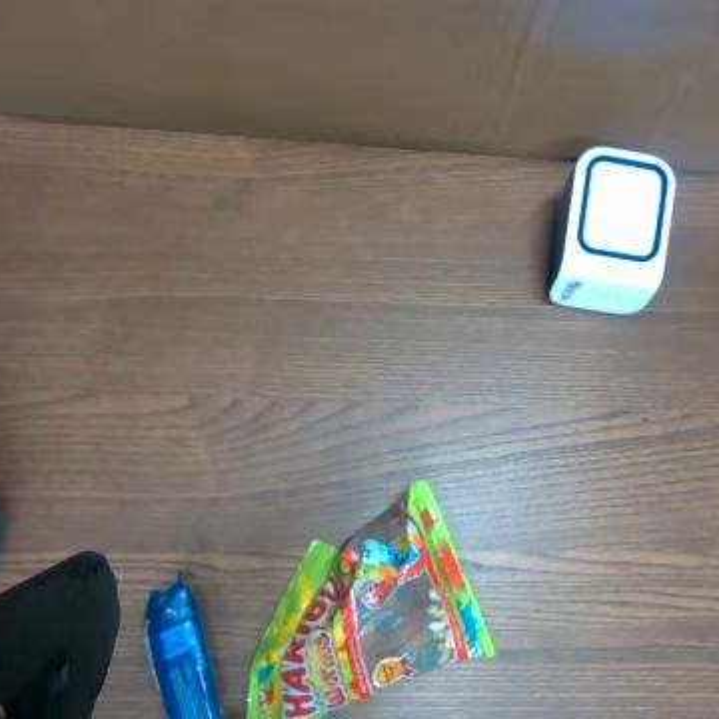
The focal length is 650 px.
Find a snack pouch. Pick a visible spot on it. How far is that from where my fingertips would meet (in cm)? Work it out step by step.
Where the fingertips would meet: pixel (445, 590), depth: about 9.5 cm
Snack pouch: pixel (378, 618), depth: about 44.5 cm
Forward = object depth - fingertip depth = 44.5 - 9.5 = 35.0 cm
Right of the fingertips: about -5.0 cm
Down from the fingertips: about 14.3 cm
Straight-line distance = sqrt(forward^2 + right^2 + down^2) = sqrt(35.0^2 + (-5.0)^2 + 14.3^2) = 38.1 cm
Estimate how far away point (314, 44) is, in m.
0.524
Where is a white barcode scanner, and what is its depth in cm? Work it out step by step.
Location: (618, 196)
Opposite edges: (601, 310), (623, 149)
Size in pixels = sqrt((623 - 601)^2 + (310 - 149)^2) = 162 px
Physical size: about 13.8 cm
Distance from the camera = focal length * physical size / size in pixels = 650 * 13.8 / 162 = 55.4 cm
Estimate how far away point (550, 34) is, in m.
0.514
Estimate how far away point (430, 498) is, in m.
0.476
